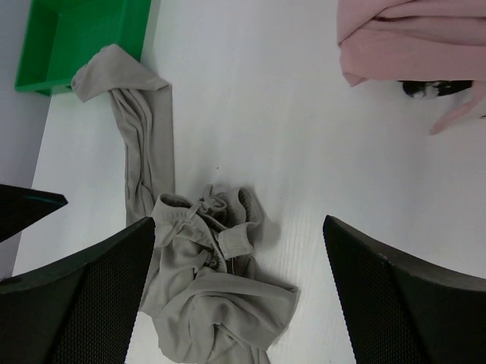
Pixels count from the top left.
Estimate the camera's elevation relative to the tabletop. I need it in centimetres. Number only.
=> 36.8
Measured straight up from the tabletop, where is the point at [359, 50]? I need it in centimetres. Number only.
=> 13.1
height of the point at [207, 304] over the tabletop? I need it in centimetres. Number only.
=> 7.6
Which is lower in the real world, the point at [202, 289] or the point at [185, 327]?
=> point at [185, 327]
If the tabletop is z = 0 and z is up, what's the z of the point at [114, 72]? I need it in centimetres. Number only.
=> 6.7
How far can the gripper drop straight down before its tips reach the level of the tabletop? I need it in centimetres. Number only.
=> 23.8
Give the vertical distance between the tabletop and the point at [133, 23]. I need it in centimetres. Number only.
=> 3.6
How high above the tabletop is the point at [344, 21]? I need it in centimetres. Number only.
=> 13.9
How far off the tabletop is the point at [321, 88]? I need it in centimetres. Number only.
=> 0.0
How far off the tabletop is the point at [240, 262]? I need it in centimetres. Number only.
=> 1.7
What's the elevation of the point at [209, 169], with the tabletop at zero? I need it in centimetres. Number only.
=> 0.0
